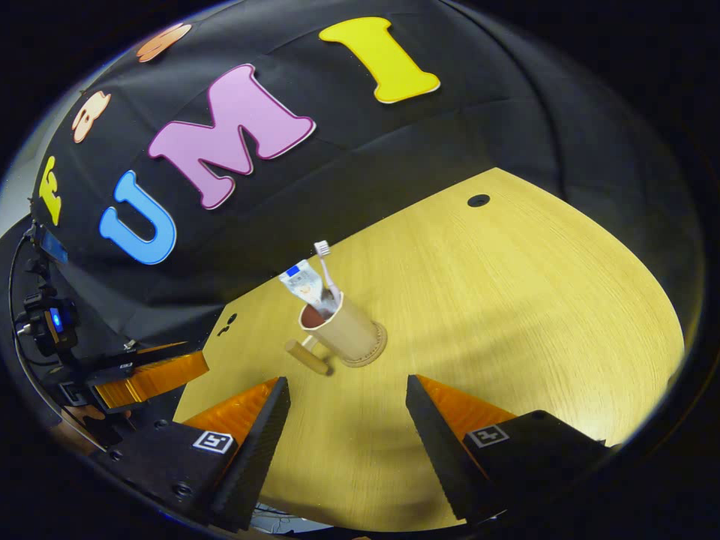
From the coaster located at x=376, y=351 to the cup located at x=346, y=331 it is 7 cm.
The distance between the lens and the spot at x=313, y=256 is 72 cm.
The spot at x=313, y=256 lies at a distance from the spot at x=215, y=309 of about 48 cm.
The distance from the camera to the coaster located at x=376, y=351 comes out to 34 cm.
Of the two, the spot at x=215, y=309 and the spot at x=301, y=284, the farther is the spot at x=215, y=309.
